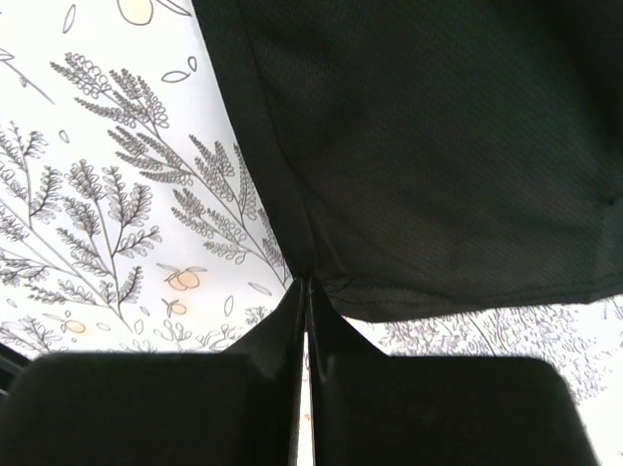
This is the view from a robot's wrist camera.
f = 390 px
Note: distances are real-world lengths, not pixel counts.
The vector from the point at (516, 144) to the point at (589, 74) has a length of 24 mm.
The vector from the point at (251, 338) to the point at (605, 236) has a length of 129 mm.
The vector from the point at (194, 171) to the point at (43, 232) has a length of 69 mm.
